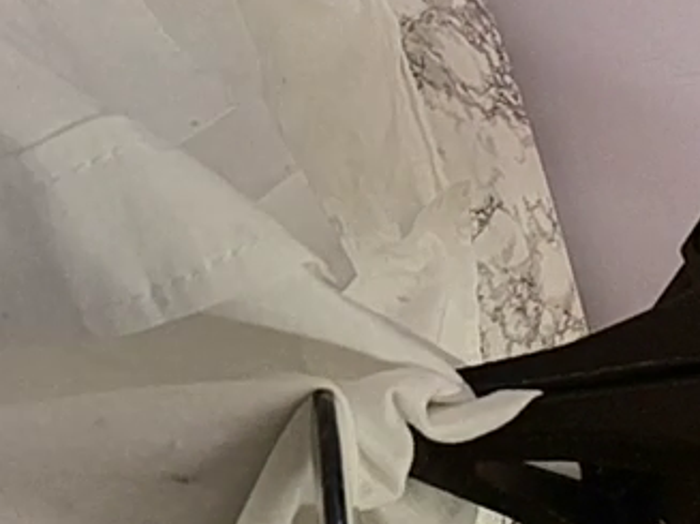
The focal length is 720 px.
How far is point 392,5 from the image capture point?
20.08 inches

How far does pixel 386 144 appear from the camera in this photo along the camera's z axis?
1.438 ft

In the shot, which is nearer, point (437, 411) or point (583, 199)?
point (437, 411)

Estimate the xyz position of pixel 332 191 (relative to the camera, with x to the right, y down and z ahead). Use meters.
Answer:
(-0.009, -0.037, 0.374)

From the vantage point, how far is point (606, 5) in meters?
0.689

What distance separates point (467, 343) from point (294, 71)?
0.643 feet

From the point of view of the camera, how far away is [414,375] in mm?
123

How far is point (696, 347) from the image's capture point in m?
0.127

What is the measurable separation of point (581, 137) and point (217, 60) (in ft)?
1.683

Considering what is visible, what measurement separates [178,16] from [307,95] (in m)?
0.092

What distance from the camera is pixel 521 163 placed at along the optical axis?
668mm

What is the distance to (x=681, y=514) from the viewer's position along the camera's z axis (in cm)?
13.1

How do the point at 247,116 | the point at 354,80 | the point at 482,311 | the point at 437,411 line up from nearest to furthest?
1. the point at 437,411
2. the point at 247,116
3. the point at 354,80
4. the point at 482,311

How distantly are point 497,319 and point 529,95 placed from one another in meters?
0.322

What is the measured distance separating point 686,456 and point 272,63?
11.46 inches

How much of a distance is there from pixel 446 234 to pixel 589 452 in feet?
1.147

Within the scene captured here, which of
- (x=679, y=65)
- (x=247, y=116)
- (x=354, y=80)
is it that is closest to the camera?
(x=247, y=116)

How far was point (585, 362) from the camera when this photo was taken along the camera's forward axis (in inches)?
5.05

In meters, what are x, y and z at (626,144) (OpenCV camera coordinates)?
(0.288, -0.121, 0.708)

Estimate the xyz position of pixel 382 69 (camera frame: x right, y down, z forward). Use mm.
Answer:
(21, -125, 456)

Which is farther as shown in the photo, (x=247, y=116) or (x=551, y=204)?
(x=551, y=204)

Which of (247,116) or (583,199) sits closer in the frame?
(247,116)

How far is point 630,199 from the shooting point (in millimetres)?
716
